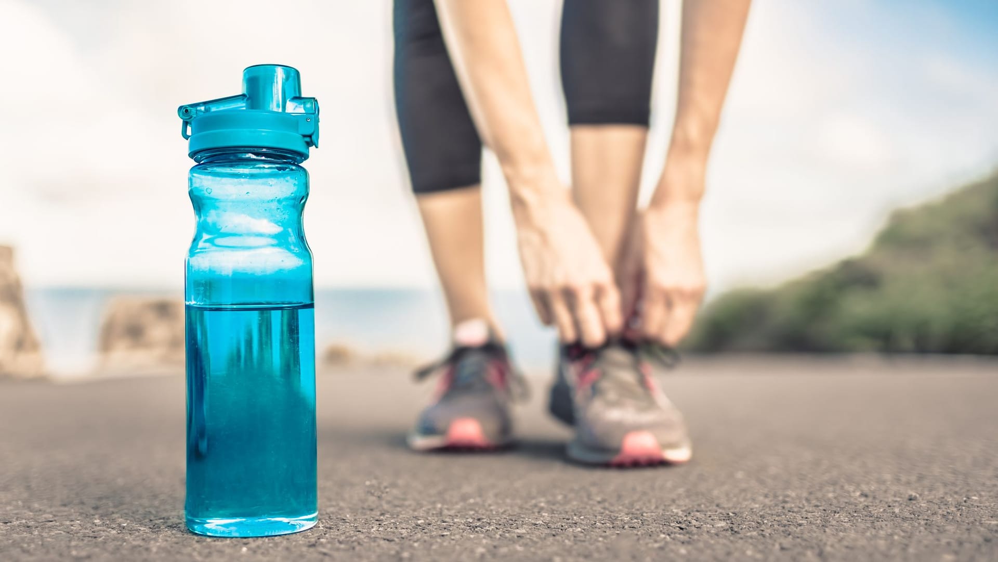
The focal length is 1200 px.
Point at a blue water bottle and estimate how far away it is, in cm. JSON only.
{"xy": [249, 309], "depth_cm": 70.0}
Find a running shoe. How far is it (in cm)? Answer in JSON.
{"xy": [619, 405], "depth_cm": 91.8}
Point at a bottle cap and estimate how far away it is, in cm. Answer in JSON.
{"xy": [254, 115], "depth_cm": 68.8}
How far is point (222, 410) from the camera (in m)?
0.70
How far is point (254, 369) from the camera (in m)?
0.70
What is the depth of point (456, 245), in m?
1.05
